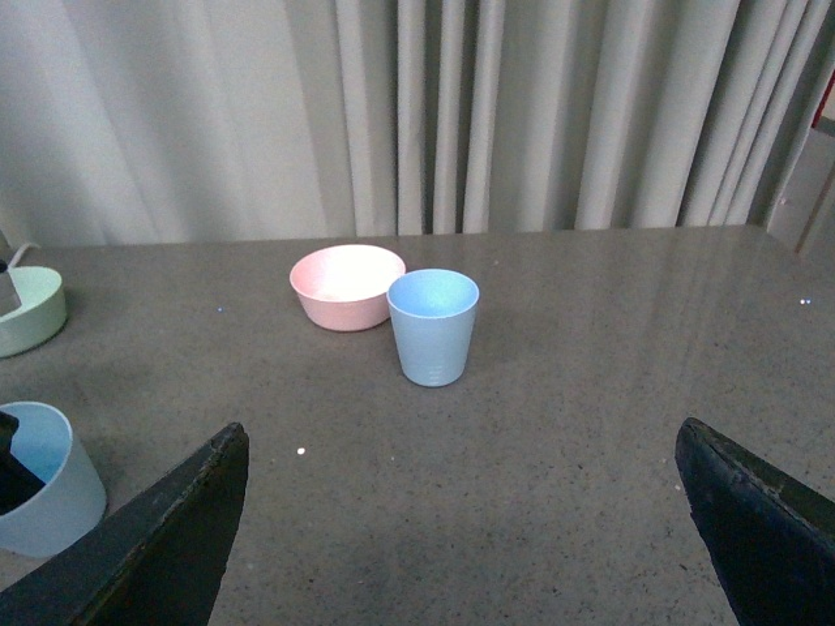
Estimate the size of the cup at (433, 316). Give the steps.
True span ≈ 10.3 cm
Opposite edges: (433, 269), (433, 386)
Span in the image = 386 - 269 = 117 px
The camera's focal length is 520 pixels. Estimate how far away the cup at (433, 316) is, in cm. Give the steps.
Depth = focal length * true span / span in the image = 520 * 10.3 / 117 = 45.8 cm
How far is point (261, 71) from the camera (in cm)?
59.2
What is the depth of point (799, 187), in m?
0.667
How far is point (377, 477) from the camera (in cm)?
37.5
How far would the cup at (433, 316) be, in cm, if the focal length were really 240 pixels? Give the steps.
Depth = focal length * true span / span in the image = 240 * 10.3 / 117 = 21.1 cm
